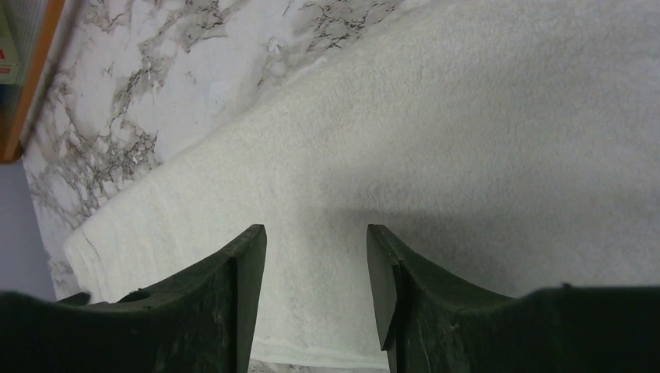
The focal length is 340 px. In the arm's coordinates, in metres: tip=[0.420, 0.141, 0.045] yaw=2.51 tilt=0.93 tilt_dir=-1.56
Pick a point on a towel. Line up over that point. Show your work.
Towel: at (468, 135)
Where the gripper would land: (348, 219)
Gap right in the picture: about 0.055 m
Gap up in the picture: about 0.042 m
Picture right, in the arm's axes = (cos(yaw), sin(yaw)) = (cos(2.51), sin(2.51)) = (-0.807, 0.590)
Picture up, in the arm's axes = (-sin(yaw), cos(yaw)) = (-0.590, -0.807)
Move = gap right * picture right + gap up * picture up = 0.055 * (-0.807, 0.590) + 0.042 * (-0.590, -0.807) = (-0.069, -0.001) m
Goal = tip + move = (0.420, 0.141) + (-0.069, -0.001) = (0.351, 0.140) m
Distance to move = sqrt((-0.069)^2 + (-0.001)^2) = 0.069 m
Already lined up (within 0.02 m)? 0.069 >= 0.02, so no
